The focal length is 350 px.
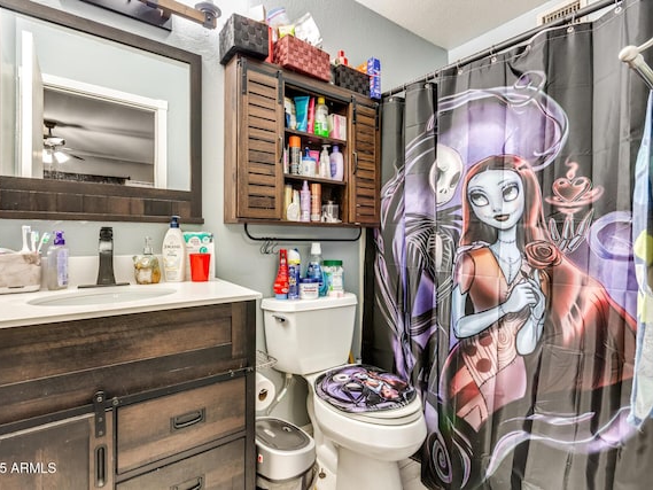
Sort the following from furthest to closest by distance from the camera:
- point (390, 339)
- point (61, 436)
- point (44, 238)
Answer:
point (390, 339), point (44, 238), point (61, 436)

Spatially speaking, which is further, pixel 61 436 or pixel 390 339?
pixel 390 339

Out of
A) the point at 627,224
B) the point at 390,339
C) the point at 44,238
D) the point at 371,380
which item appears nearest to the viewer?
the point at 627,224

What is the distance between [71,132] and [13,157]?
0.19 meters

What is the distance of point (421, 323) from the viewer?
1.64 metres

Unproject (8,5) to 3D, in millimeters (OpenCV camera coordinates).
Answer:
(-1009, -764, 1165)

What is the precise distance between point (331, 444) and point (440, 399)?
1.79ft

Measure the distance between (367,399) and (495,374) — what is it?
0.51 m

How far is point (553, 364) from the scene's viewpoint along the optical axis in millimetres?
1164

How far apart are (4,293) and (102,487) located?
0.63 metres

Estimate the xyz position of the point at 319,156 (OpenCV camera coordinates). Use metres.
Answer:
(-0.03, -0.44, 1.77)

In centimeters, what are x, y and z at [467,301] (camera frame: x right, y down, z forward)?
(57, 23, 139)

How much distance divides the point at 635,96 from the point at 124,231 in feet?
5.64

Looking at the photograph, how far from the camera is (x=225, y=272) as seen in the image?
5.19ft

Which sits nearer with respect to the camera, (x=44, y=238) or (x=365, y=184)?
(x=44, y=238)

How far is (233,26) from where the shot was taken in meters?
1.40

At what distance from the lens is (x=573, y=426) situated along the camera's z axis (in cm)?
112

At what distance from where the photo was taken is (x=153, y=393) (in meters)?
0.96

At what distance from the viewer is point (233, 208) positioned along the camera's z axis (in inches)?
58.1

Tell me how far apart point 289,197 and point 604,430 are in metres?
1.43

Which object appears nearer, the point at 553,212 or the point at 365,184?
the point at 553,212

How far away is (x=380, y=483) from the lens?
1.31 meters

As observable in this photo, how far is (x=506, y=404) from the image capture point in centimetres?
129
